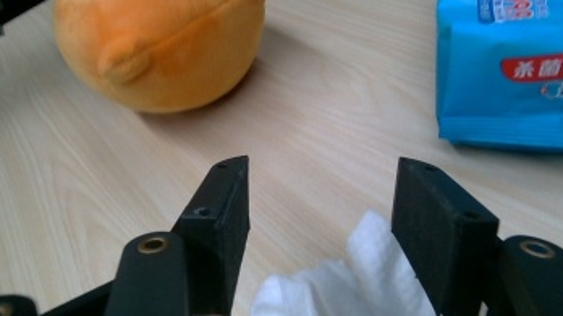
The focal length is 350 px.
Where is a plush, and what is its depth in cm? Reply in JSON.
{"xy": [160, 21], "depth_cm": 18.6}
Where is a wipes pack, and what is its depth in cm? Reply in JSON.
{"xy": [534, 54], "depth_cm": 13.2}
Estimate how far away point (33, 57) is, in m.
0.389
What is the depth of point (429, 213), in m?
0.082
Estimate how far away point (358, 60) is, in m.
0.242
